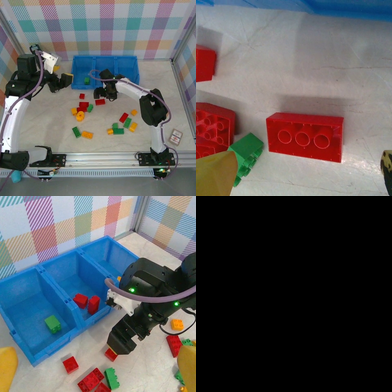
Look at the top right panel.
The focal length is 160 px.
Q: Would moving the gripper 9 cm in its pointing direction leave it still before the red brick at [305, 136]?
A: no
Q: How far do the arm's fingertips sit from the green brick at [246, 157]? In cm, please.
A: I'd put it at 7.9 cm.
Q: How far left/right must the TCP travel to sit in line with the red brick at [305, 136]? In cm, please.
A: Best guess: 0.2 cm left.
